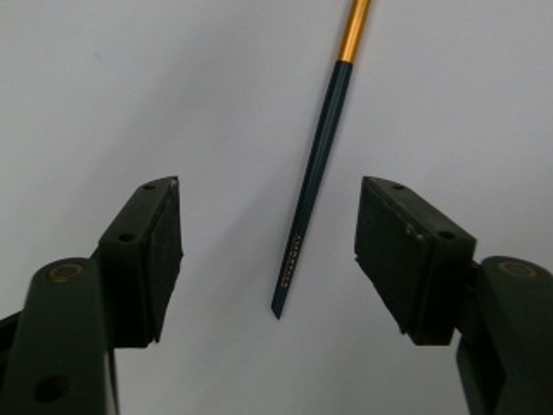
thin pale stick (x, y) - No thin pale stick visible.
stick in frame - YES.
